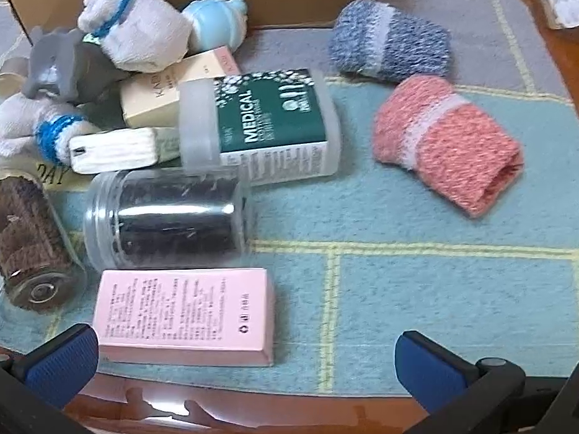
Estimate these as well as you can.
[request] Where, left or right, would the pink carton located at (151, 315) be in a left-right mirrored copy of the picture?
1. right
2. left
[reply] 1
[request] If the gripper is at the image centre, which way, right or left, must it move in the image to reach the pink carton located at (151, 315)?
1. right
2. left
[reply] 2
